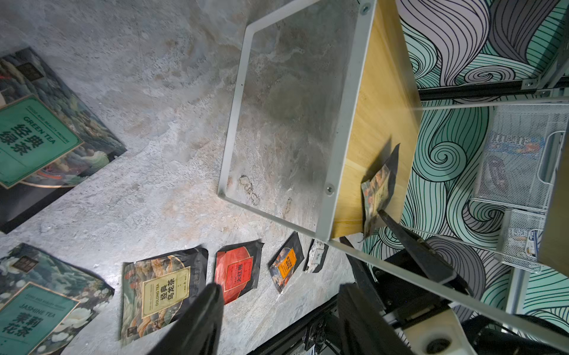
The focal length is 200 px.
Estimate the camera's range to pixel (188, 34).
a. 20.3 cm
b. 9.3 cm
a.
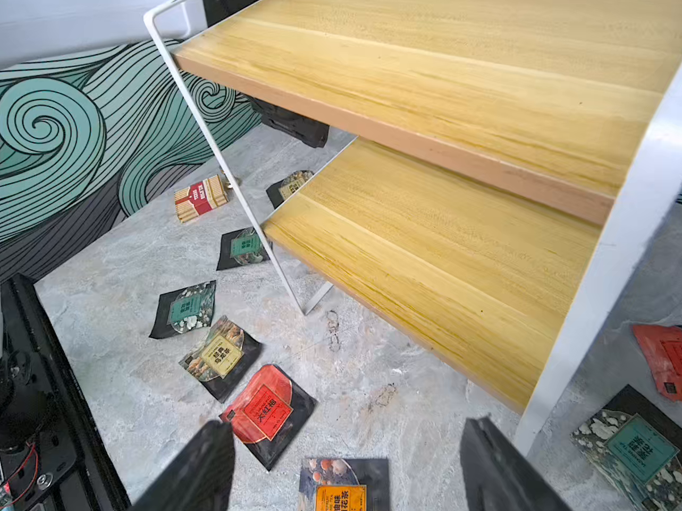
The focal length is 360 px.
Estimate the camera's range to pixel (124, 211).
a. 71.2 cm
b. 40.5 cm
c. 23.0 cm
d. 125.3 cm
a.
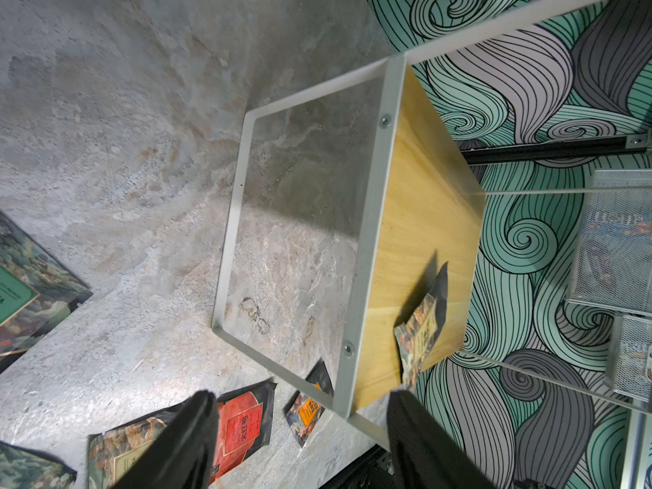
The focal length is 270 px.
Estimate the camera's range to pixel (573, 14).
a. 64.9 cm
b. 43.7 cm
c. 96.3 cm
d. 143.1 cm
b.
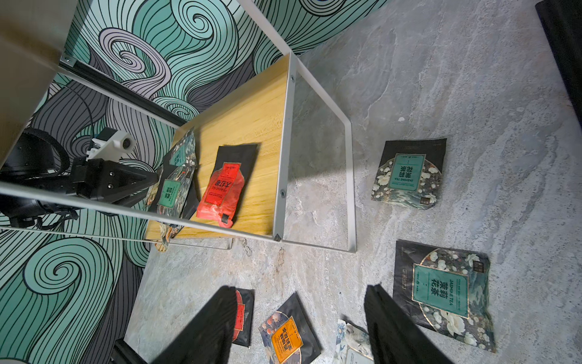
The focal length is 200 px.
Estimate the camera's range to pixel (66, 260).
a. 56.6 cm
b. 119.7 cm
a.
